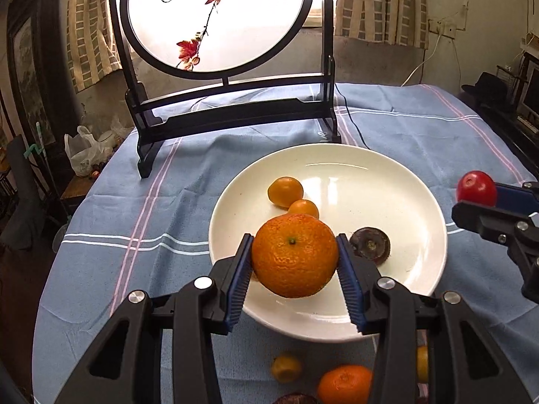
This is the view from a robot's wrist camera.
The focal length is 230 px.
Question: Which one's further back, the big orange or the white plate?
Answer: the white plate

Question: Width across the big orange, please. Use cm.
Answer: 4.0 centimeters

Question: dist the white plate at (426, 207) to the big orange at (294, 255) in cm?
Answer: 21.1 centimeters

